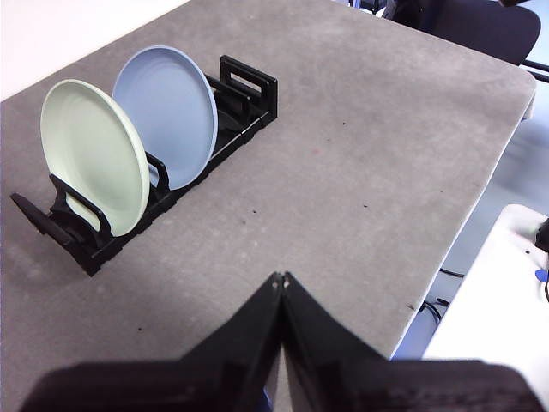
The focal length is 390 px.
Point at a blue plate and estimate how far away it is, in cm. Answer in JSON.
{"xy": [163, 90], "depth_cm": 54.5}
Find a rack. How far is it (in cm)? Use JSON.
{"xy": [246, 107], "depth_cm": 62.4}
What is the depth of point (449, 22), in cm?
137.1
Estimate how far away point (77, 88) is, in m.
0.463
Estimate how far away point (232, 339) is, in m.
0.087
